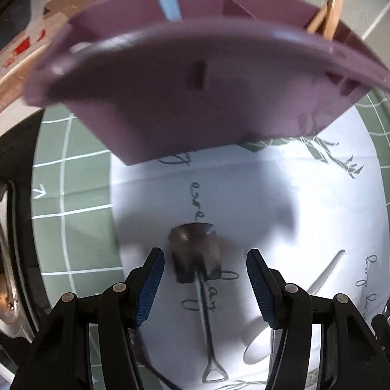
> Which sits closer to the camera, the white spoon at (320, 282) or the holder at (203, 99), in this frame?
holder
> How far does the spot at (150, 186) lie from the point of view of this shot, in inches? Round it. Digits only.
5
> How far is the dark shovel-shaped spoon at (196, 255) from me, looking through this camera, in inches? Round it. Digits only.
5
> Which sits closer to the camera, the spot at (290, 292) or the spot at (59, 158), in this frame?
spot at (290, 292)
